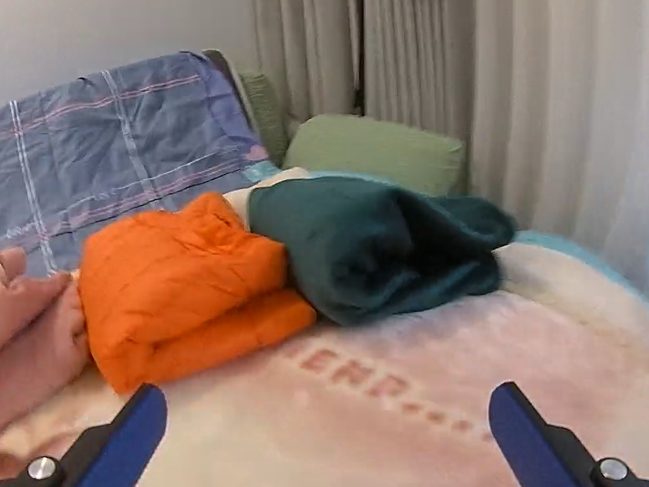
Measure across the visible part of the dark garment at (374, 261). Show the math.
Real size ≈ 13.3 cm
Edges: (364, 321), (387, 184)
Size in the image = √((387 - 364)² + (321 - 184)²) = 139 px
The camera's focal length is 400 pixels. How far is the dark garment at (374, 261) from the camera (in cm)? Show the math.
Distance = focal length × real size / size in the image = 400 × 13.3 / 139 = 38.3 cm
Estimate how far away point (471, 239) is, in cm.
40.2
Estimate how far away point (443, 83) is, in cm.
94.4
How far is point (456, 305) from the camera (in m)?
0.403
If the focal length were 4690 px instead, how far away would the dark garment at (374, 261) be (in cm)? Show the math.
Distance = focal length × real size / size in the image = 4690 × 13.3 / 139 = 448.8 cm
